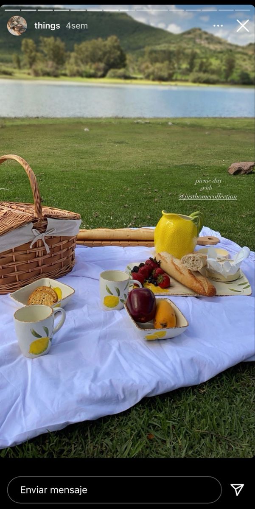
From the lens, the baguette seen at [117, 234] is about 156 centimeters away.
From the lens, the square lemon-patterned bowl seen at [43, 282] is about 117 centimeters away.
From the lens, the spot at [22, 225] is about 118 centimeters away.
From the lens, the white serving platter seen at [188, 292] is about 122 centimeters away.
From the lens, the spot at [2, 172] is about 141 centimeters away.
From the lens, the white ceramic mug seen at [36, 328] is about 92 centimeters away.
